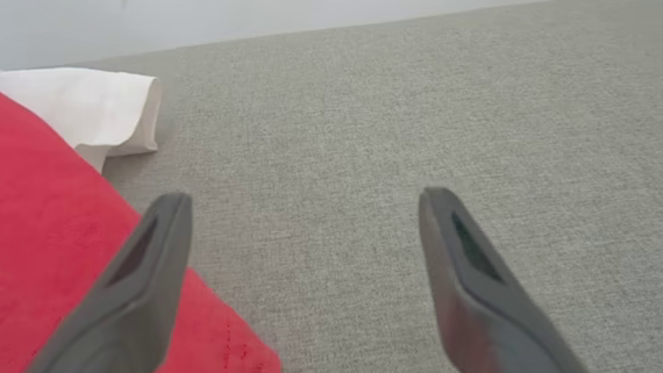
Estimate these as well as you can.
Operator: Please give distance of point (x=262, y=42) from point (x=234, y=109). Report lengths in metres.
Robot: 0.124 metres
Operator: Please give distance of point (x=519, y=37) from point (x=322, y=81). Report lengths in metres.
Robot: 0.144 metres
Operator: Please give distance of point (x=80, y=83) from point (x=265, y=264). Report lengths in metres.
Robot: 0.134 metres
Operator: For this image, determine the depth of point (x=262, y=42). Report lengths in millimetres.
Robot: 422 millimetres
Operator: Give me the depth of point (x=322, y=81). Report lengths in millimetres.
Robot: 338 millimetres
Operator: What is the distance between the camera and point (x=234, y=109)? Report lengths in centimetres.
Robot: 31.6 centimetres
